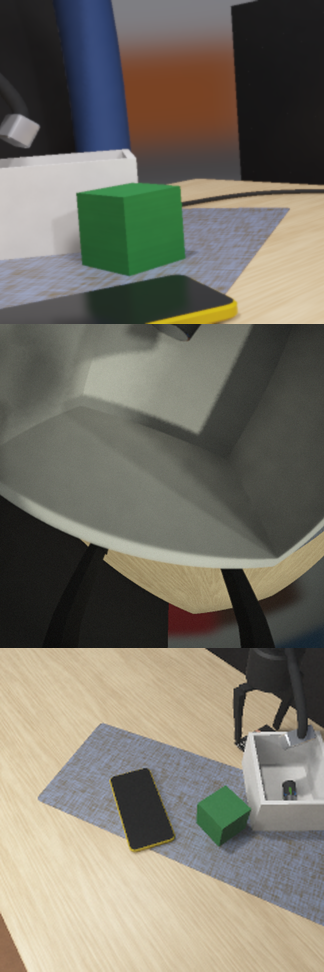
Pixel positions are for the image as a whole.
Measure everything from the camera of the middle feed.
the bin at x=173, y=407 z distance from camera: 0.077 meters
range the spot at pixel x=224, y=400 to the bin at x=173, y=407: 0.030 meters
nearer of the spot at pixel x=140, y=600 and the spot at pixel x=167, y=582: the spot at pixel x=167, y=582
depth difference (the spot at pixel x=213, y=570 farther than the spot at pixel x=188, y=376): 0.161 meters
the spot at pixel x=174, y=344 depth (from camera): 0.054 meters
